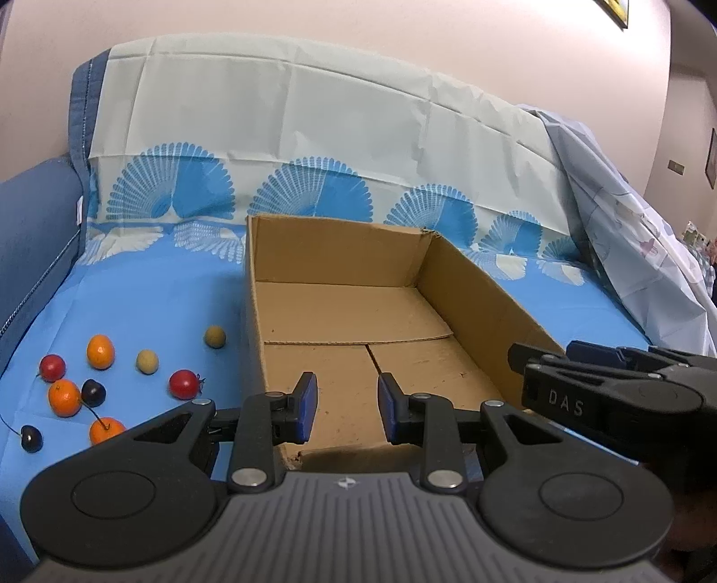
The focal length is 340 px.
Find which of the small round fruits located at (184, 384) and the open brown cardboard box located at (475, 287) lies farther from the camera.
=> The open brown cardboard box is further.
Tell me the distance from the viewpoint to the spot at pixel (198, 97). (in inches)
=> Close to 20.3 inches.
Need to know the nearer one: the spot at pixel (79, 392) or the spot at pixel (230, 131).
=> Pretty sure it's the spot at pixel (79, 392).
